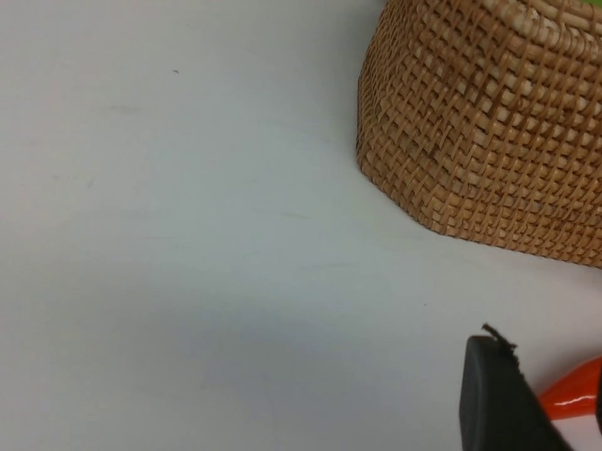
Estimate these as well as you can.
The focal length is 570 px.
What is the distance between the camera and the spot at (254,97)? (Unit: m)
0.354 meters
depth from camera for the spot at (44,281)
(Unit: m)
0.228 meters
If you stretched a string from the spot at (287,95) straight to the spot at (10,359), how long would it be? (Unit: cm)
22.6 centimeters
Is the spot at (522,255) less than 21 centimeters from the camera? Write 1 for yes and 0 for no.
0
